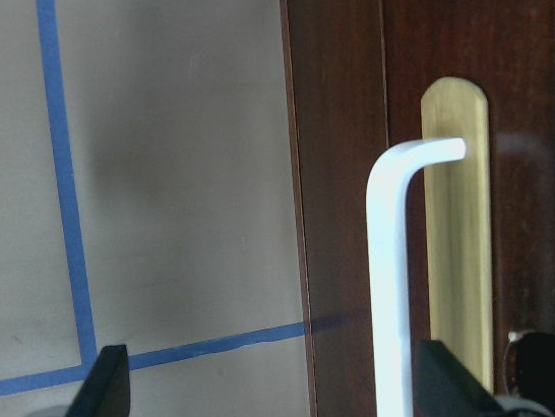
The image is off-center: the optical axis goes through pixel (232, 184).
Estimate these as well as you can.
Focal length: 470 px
1. Could you estimate how far the white handle is from the gripper's fingertips in each direction? Please give signed x, y, z in m, where the axes are x right, y down, z forward.
0.041, -0.063, -0.005
